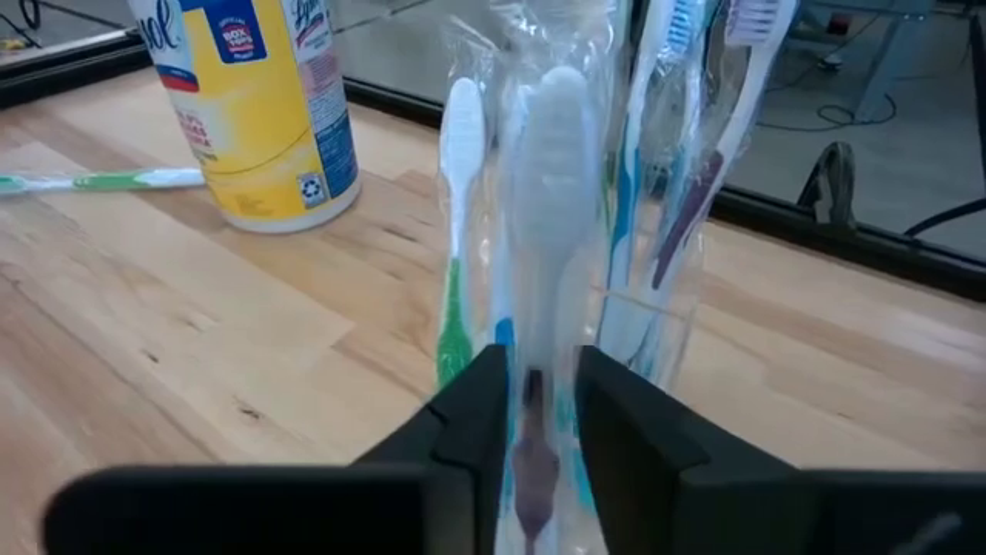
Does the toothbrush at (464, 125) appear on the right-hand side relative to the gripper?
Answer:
no
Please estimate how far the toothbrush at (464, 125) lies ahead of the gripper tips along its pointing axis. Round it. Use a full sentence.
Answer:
The remaining forward travel before the fingers are even with the toothbrush at (464, 125) is 0.06 metres.
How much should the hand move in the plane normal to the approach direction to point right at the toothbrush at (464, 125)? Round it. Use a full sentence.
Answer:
To line the gripper up with the toothbrush at (464, 125) in its own frame, it should move 0.02 metres left and 0.05 metres up.
